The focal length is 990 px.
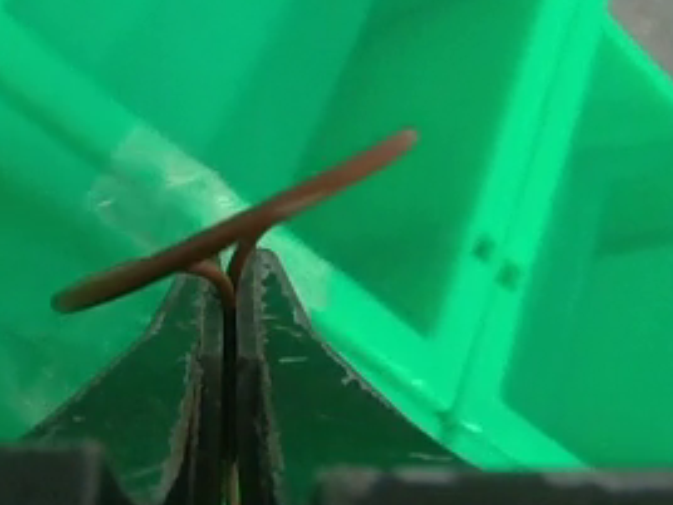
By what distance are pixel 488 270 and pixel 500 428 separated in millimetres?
31

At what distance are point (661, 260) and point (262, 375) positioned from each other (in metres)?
0.26

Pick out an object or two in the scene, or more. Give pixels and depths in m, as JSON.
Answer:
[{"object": "green six-bin tray", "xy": [433, 28], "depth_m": 0.266}]

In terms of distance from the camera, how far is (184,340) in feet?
0.35

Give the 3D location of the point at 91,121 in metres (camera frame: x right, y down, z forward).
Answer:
(-0.038, -0.020, 0.151)

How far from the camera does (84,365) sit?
0.719 ft

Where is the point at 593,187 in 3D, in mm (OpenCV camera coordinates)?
(91, -24, 360)

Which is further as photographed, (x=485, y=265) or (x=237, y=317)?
(x=485, y=265)

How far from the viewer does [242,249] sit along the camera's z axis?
0.452 ft

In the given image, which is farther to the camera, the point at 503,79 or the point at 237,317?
the point at 503,79

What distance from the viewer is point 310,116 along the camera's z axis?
0.28m

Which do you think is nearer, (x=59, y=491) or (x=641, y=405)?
(x=59, y=491)

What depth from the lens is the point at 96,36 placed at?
244 mm

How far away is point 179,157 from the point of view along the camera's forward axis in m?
0.16

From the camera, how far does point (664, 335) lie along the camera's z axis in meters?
0.31

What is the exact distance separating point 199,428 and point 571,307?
0.27 metres

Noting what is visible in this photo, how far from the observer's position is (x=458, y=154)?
221 millimetres

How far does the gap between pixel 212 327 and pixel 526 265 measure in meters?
0.11
